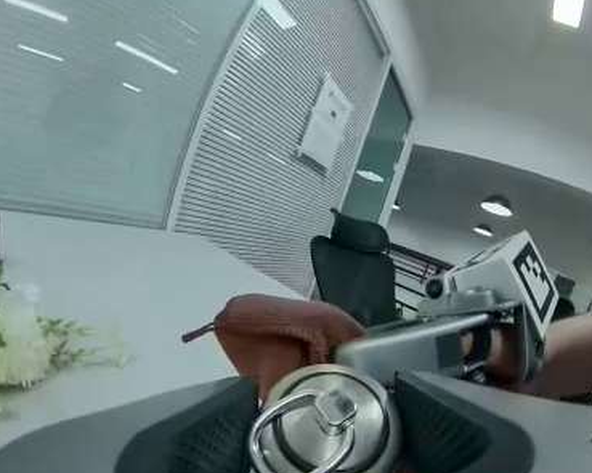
Where along the depth axis is the spot at pixel [547, 241], counting from the camera?
Answer: approximately 86.2 inches
How far is the spot at pixel [331, 379] from me, looking through this camera?
Answer: approximately 3.3 inches
Where along the depth axis is the spot at pixel [445, 198], counting from the camera?
Answer: approximately 119.8 inches
